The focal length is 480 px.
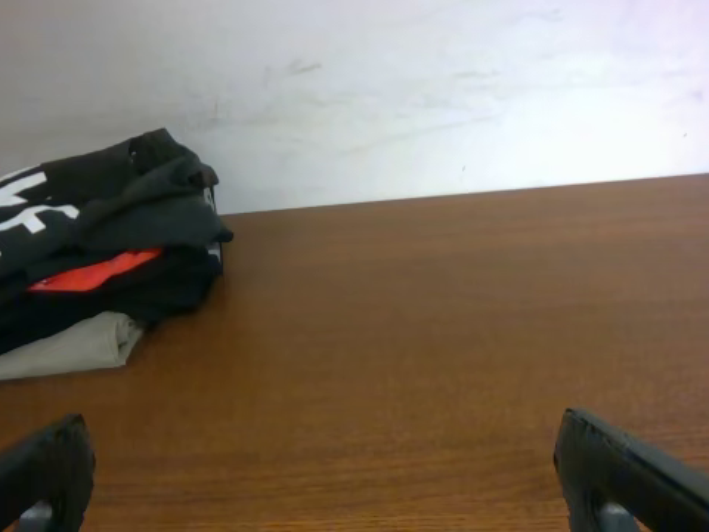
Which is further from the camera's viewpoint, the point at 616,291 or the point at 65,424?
the point at 616,291

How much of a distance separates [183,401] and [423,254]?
0.897 feet

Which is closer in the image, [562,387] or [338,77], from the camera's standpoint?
[562,387]

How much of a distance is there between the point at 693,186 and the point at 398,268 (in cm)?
38.7

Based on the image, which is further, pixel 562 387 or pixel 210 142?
pixel 210 142

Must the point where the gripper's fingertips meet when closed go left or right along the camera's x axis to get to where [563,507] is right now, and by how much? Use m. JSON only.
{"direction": "right", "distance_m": 0.116}

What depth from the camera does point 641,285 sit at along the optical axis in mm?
424

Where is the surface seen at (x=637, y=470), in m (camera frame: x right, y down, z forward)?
(0.042, 0.031, 0.074)

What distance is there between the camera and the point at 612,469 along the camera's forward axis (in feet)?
0.261

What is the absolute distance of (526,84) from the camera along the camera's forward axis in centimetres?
56.4

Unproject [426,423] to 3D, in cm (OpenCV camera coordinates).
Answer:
(4.6, 10.1, 31.1)

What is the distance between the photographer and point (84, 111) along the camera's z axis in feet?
1.842

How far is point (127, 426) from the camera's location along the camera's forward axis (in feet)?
1.062

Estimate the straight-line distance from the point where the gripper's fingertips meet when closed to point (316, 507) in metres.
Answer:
0.197

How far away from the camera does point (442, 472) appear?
280mm

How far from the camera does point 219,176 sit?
24.00 inches

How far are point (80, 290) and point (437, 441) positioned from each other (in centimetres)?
29.4

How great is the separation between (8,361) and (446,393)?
0.342 meters

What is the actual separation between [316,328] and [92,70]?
1.353 ft

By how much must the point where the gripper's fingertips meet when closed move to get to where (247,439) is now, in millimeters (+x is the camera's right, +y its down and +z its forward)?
(-64, 79, 214)

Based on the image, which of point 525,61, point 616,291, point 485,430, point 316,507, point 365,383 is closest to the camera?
point 316,507

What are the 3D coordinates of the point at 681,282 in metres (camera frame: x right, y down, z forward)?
(0.278, 0.014, 0.421)

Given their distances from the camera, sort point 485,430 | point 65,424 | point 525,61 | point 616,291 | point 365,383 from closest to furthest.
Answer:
point 65,424
point 485,430
point 365,383
point 616,291
point 525,61

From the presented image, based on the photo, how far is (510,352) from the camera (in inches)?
14.32

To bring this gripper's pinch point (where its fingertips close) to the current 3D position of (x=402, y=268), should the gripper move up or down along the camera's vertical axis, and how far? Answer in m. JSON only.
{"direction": "up", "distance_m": 0.032}

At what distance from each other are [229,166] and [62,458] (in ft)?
1.824

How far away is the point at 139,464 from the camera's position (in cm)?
29.6
